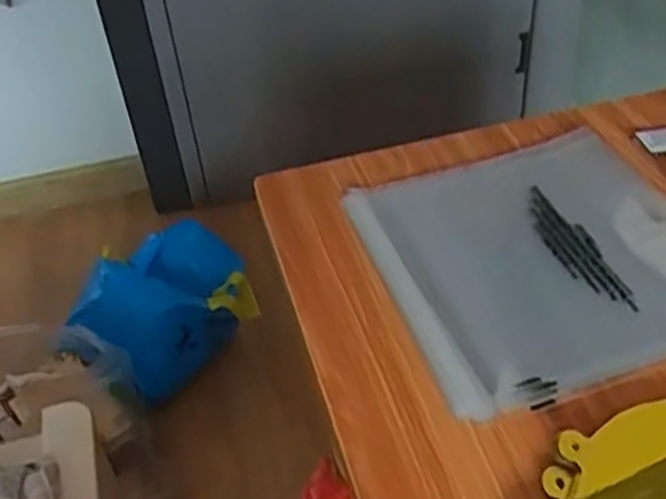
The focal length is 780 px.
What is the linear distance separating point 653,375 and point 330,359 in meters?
0.179

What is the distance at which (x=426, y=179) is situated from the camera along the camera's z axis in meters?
0.553

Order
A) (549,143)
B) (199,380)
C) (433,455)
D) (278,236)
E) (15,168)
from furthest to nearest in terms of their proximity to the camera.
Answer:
(15,168) > (199,380) > (549,143) > (278,236) > (433,455)

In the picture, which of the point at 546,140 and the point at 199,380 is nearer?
the point at 546,140

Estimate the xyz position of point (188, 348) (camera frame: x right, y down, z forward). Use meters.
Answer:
(-0.252, 0.174, 1.372)

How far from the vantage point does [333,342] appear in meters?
0.454

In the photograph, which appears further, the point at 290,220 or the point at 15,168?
the point at 15,168

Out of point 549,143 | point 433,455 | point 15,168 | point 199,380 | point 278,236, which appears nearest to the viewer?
point 433,455

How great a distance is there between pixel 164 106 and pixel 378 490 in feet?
4.146

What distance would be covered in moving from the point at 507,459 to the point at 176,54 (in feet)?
3.547

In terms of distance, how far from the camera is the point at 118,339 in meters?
1.359

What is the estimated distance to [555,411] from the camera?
405 mm

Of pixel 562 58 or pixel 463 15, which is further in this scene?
pixel 562 58

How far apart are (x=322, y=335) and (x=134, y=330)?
3.181 feet

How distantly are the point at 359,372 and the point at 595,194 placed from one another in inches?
8.48

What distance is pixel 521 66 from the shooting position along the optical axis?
1.642 m

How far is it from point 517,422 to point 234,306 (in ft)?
3.184

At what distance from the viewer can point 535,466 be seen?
1.257 ft

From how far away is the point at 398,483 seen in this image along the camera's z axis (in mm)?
380

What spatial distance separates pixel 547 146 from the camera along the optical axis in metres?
0.568

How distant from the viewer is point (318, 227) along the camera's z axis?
525mm

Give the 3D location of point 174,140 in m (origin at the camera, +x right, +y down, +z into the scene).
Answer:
(-0.334, -0.229, 1.655)

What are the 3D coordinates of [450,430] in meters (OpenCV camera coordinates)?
(0.061, 0.094, 0.403)
